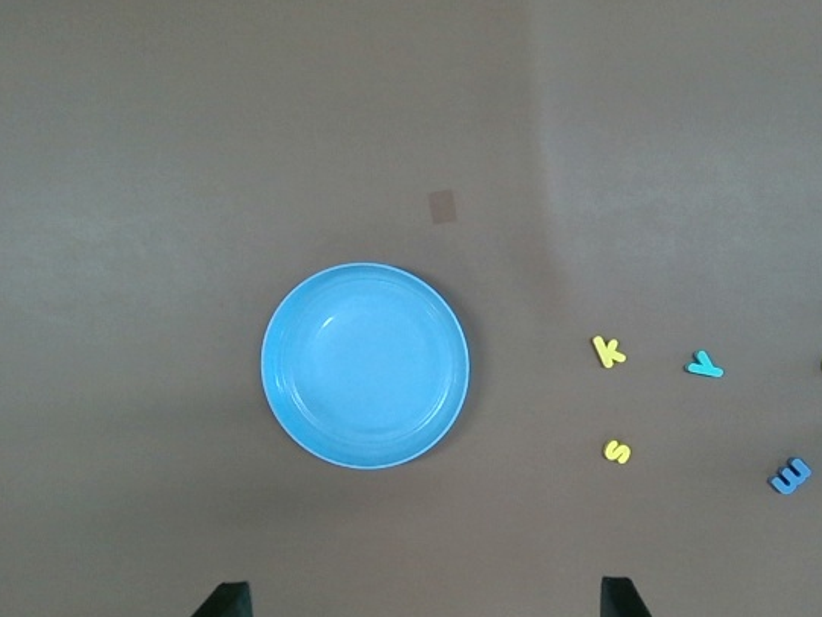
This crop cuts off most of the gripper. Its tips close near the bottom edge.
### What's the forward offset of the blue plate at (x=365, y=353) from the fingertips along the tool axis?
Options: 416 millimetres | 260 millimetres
416 millimetres

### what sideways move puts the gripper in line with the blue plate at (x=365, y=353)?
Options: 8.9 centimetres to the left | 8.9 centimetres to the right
8.9 centimetres to the left

